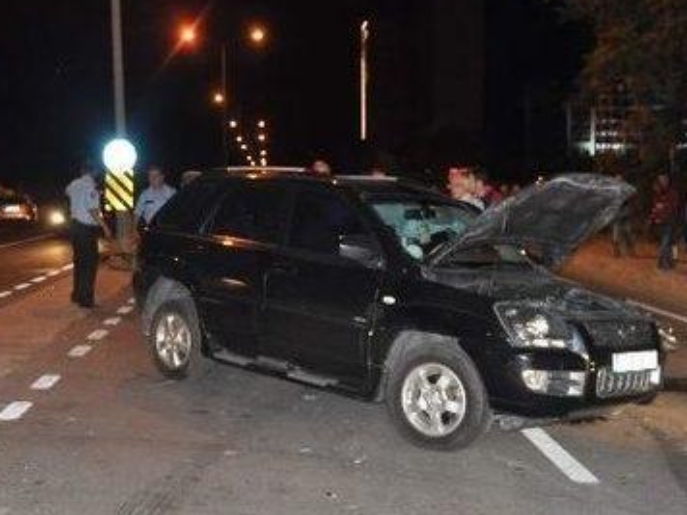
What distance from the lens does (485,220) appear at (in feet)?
24.0

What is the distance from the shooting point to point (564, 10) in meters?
28.2

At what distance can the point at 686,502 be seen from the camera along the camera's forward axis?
6.00 m

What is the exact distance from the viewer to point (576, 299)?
7002 mm

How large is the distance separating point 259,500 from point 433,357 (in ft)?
5.22

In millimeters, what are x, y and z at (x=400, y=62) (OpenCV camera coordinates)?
(3687, -12647, 71754)

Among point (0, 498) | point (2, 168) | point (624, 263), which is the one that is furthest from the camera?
point (2, 168)

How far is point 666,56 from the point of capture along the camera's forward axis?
25484 millimetres

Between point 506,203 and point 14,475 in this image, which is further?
point 506,203

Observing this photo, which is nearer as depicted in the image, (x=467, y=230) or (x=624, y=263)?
(x=467, y=230)

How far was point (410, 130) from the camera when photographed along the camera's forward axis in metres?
66.0

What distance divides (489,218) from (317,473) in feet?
6.91

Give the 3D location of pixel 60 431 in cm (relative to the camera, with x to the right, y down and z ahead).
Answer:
(-190, 117, 736)

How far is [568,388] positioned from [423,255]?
56.3 inches

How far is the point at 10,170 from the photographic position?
213 ft

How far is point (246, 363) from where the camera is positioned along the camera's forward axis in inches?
330

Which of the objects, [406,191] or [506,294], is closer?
[506,294]

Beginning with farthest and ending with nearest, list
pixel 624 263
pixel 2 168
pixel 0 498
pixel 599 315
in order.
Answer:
pixel 2 168 → pixel 624 263 → pixel 599 315 → pixel 0 498

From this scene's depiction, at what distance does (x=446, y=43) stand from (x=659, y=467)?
63715 millimetres

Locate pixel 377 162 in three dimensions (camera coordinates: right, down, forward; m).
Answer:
(1.17, -3.29, 38.44)

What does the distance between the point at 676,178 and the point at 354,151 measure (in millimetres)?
51510

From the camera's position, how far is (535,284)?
23.6 feet

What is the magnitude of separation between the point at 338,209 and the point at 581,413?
2312 millimetres
